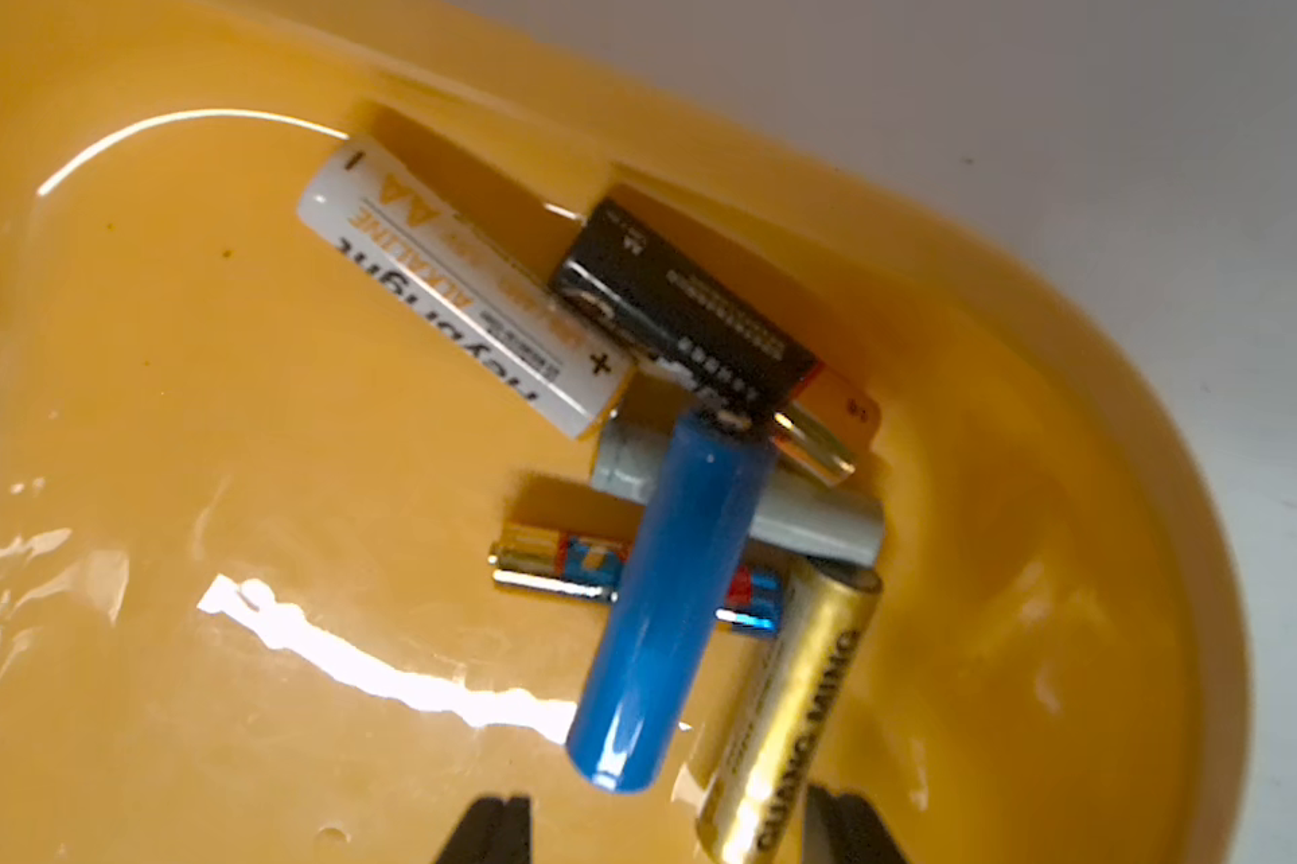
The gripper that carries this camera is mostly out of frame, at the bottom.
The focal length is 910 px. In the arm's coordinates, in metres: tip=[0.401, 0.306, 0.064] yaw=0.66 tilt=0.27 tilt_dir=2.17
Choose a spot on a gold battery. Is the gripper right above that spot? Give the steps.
Gold battery: pixel (832, 599)
Going straight down, the gripper lands at: (655, 689)
Error right in the picture ≈ 0.026 m
Error up in the picture ≈ 0.007 m
Picture right, in the arm's axes = (cos(yaw), sin(yaw)) = (cos(0.66), sin(0.66)) = (0.790, 0.613)
Picture up, in the arm's axes = (-sin(yaw), cos(yaw)) = (-0.613, 0.790)
Move = error right × picture right + error up × picture up = 0.026 × (0.790, 0.613) + 0.007 × (-0.613, 0.790) = (0.016, 0.021) m
Goal = tip + move = (0.401, 0.306) + (0.016, 0.021) = (0.417, 0.327) m
Length of the move = √(0.016² + 0.021²) = 0.026 m
Lined up (within 0.02 m)? 0.026 ≥ 0.02, so no
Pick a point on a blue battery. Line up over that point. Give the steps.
Blue battery: pixel (715, 471)
Going straight down, the gripper lands at: (655, 689)
Error right in the picture ≈ 0.008 m
Error up in the picture ≈ 0.028 m
Picture right, in the arm's axes = (cos(yaw), sin(yaw)) = (cos(0.66), sin(0.66)) = (0.790, 0.613)
Picture up, in the arm's axes = (-sin(yaw), cos(yaw)) = (-0.613, 0.790)
Move = error right × picture right + error up × picture up = 0.008 × (0.790, 0.613) + 0.028 × (-0.613, 0.790) = (-0.011, 0.027) m
Goal = tip + move = (0.401, 0.306) + (-0.011, 0.027) = (0.390, 0.333) m
Length of the move = √((-0.011)² + 0.027²) = 0.029 m
Lined up before the move (within 0.02 m)? 0.029 ≥ 0.02, so no
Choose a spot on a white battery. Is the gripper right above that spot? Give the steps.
White battery: pixel (374, 213)
Going straight down, the gripper lands at: (655, 689)
Error right in the picture ≈ -0.037 m
Error up in the picture ≈ 0.059 m
Picture right, in the arm's axes = (cos(yaw), sin(yaw)) = (cos(0.66), sin(0.66)) = (0.790, 0.613)
Picture up, in the arm's axes = (-sin(yaw), cos(yaw)) = (-0.613, 0.790)
Move = error right × picture right + error up × picture up = -0.037 × (0.790, 0.613) + 0.059 × (-0.613, 0.790) = (-0.065, 0.024) m
Goal = tip + move = (0.401, 0.306) + (-0.065, 0.024) = (0.336, 0.330) m
Length of the move = √((-0.065)² + 0.024²) = 0.069 m
Lined up (within 0.02 m)? 0.069 ≥ 0.02, so no
